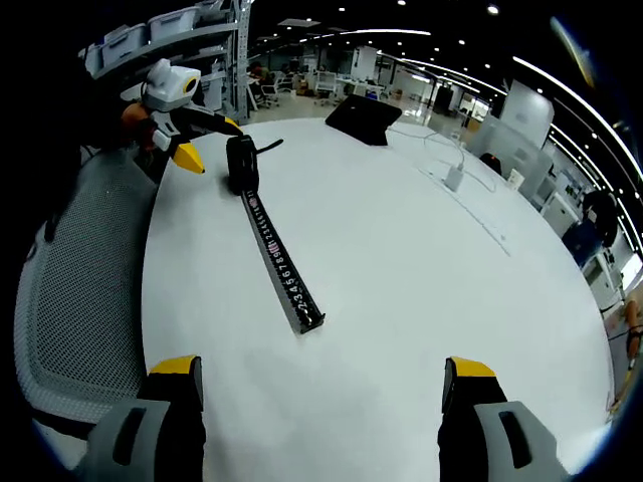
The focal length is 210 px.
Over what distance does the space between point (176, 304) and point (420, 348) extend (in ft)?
0.873

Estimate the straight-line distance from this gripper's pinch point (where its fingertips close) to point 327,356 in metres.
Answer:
0.063

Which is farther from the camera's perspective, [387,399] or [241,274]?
[241,274]

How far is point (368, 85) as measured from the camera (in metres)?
3.188

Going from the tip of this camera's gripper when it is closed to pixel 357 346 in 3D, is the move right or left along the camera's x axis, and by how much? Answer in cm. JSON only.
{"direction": "right", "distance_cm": 2.7}

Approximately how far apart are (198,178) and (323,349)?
0.383 metres

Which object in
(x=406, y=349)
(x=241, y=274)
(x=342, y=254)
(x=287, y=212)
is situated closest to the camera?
(x=406, y=349)

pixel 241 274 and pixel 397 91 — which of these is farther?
pixel 397 91

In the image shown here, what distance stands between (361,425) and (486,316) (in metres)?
0.213

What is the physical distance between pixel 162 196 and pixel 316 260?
33.5 centimetres

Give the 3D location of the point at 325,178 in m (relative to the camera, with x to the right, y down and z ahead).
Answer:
(0.001, -0.137, 0.362)

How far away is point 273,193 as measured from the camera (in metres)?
0.323

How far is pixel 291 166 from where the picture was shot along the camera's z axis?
0.383 m

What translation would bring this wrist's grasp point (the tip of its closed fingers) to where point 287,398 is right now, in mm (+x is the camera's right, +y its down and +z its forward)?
(-36, 62, 26)

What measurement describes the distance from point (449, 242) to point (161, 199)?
514mm

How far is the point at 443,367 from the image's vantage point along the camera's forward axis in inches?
6.95

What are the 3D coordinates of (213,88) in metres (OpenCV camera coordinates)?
(-0.686, -1.029, 0.878)

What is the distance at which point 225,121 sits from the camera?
0.921 feet

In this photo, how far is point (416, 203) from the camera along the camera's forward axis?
34.7cm

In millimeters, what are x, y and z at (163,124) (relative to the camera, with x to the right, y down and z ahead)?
(-210, -171, 176)

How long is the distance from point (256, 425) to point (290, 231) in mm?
226

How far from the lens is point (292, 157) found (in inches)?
16.07

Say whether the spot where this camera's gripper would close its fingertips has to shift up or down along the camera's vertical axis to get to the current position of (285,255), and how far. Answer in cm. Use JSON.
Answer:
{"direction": "up", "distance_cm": 6.1}

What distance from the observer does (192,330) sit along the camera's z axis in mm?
176

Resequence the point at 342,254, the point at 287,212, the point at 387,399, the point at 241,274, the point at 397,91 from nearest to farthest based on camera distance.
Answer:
1. the point at 387,399
2. the point at 241,274
3. the point at 342,254
4. the point at 287,212
5. the point at 397,91

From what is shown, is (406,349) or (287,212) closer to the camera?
(406,349)

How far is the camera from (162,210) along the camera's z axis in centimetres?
28.5
